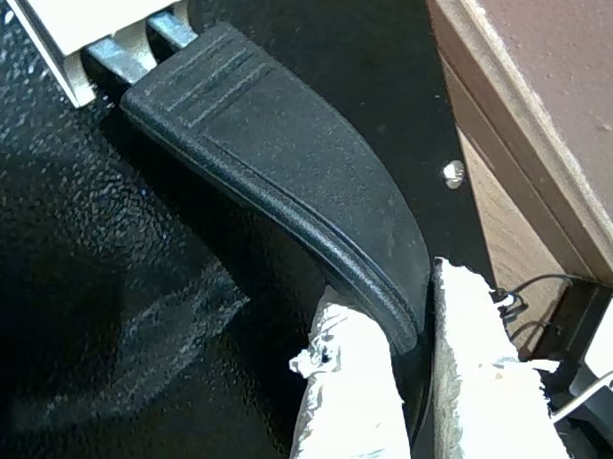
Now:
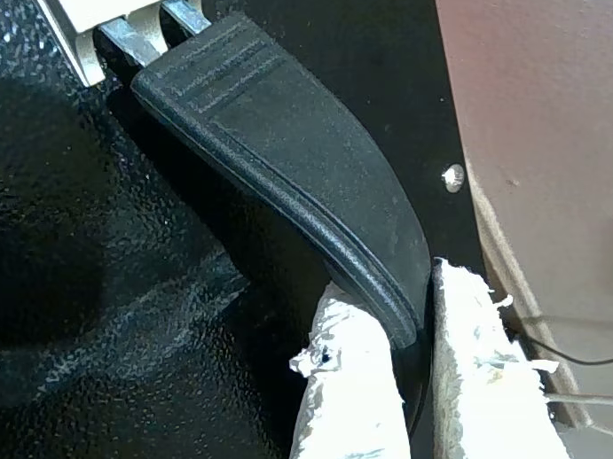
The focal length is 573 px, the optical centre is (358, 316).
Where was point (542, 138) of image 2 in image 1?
out of view
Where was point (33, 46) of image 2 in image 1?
moved
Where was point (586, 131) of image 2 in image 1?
out of view
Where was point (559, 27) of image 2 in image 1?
out of view
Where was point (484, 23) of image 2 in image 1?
out of view
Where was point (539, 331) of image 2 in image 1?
out of view
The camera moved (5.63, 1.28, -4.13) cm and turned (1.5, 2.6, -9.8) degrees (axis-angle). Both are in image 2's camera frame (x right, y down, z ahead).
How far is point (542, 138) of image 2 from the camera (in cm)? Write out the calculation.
Same point in image 1: out of view, so can't triangulate
Depth: about 42.6 cm
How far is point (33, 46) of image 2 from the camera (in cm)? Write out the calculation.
Same point in image 1: it moved, so can't triangulate
Depth: about 10.7 cm
